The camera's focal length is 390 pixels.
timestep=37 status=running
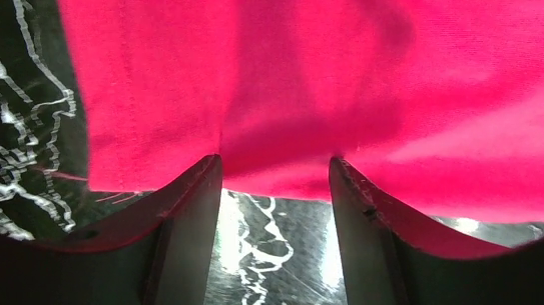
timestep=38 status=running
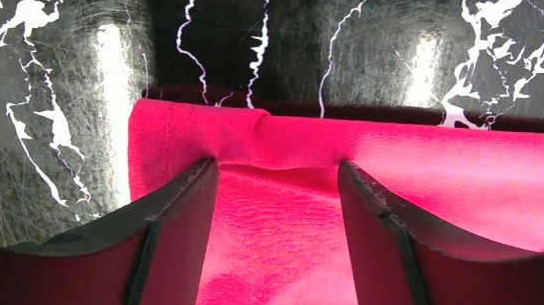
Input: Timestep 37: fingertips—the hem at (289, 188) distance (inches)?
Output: 0.7
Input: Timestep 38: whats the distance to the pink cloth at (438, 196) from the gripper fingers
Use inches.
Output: 2.8
